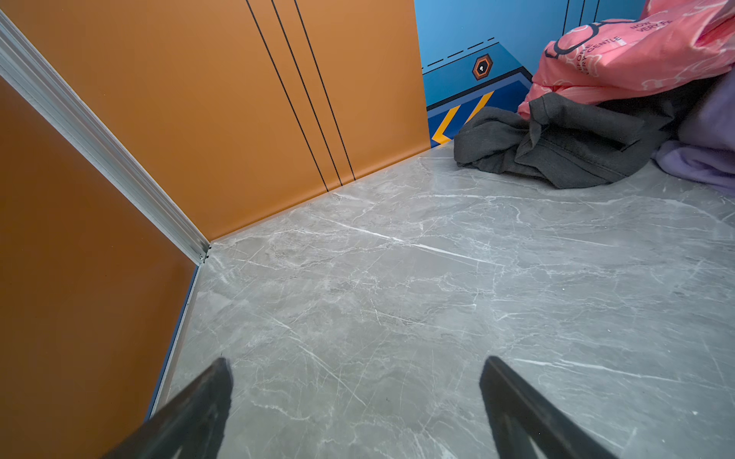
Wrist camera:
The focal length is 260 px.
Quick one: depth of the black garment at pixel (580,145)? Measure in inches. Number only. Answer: 14.5
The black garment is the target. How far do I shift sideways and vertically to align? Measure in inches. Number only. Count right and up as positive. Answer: (+12.6, +0.7)
